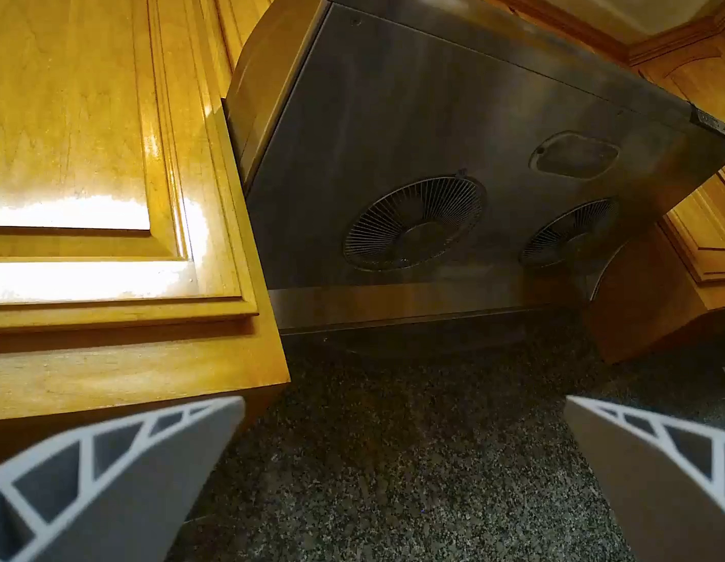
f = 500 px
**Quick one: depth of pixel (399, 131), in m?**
approx. 0.521 metres

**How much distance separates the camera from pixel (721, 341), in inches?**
approx. 58.3 inches

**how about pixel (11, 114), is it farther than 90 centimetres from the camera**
nope

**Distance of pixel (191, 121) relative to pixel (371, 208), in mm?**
approx. 232 millimetres

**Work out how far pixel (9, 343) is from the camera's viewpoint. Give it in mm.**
approx. 338 millimetres

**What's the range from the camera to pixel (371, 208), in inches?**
approx. 24.4 inches

